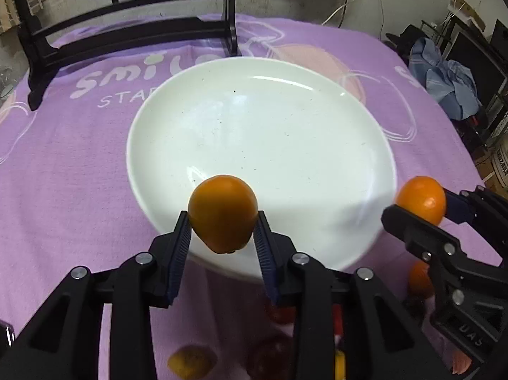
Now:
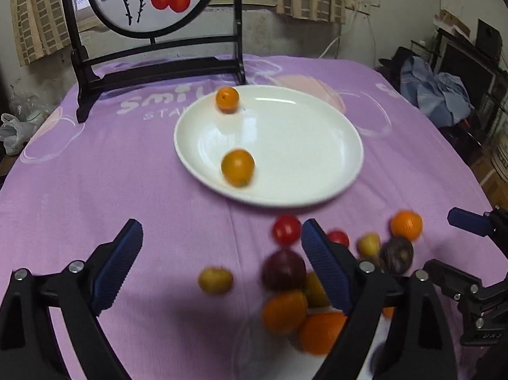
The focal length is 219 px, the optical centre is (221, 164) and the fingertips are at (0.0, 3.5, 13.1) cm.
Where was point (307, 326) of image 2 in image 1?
out of view
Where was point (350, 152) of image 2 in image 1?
[378, 170]
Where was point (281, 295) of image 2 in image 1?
out of view
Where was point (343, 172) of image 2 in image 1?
[371, 202]
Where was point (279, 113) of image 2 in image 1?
[283, 100]
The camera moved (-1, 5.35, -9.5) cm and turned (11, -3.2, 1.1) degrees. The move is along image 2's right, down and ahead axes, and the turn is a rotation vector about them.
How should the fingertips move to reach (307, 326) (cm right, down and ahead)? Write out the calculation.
In image 1: out of view, so can't triangulate
Estimated depth ≈ 11.9 cm
Right of the camera ≈ 6.4 cm
Down from the camera ≈ 12.0 cm
Offset = (right, down, depth) - fingertips = (6.4, 12.0, 11.9) - (0.0, 3.5, 13.1) = (6.4, 8.5, -1.2) cm
Is that point where the fingertips would close? no
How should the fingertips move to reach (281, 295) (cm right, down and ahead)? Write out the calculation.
In image 1: out of view, so can't triangulate
Estimated depth ≈ 14.2 cm
Right of the camera ≈ 4.6 cm
Down from the camera ≈ 10.1 cm
Offset = (right, down, depth) - fingertips = (4.6, 10.1, 14.2) - (0.0, 3.5, 13.1) = (4.6, 6.6, 1.1) cm
Is that point where the fingertips would close? no
